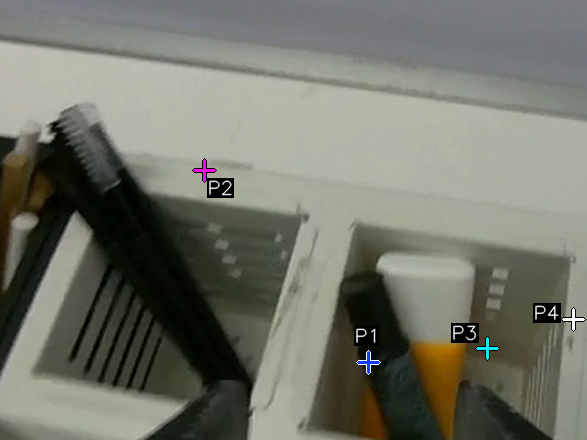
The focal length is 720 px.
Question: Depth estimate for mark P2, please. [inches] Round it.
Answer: 11 inches

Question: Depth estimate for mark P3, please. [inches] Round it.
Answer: 12 inches

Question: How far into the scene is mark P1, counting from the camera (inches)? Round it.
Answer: 9 inches

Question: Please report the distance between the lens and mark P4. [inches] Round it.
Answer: 9 inches

